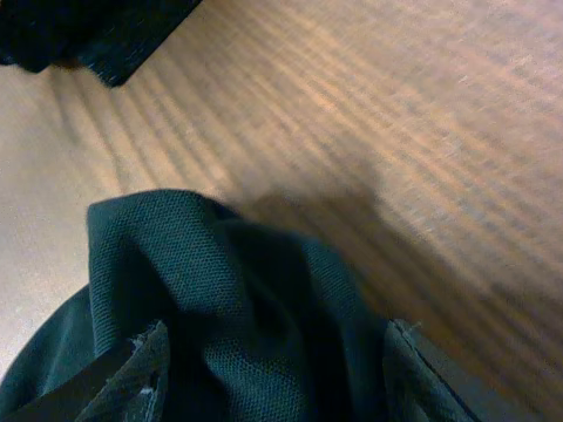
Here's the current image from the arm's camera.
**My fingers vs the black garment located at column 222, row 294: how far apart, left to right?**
left by 13 mm

